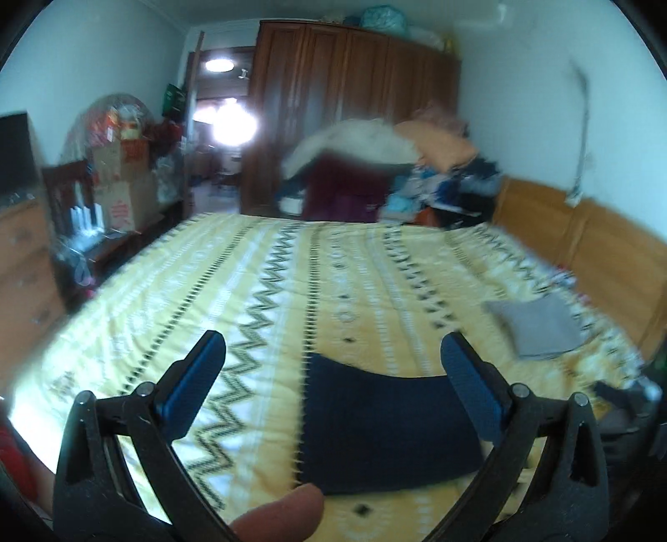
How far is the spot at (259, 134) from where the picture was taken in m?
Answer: 1.92m
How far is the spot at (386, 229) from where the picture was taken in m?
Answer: 1.44m
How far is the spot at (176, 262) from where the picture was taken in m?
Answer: 0.78m
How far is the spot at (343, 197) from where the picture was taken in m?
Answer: 1.70m
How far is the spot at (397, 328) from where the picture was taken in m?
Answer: 0.67m
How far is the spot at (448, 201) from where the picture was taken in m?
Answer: 1.53m
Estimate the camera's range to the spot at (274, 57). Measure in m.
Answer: 1.63m
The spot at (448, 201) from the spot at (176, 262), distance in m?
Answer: 1.57m
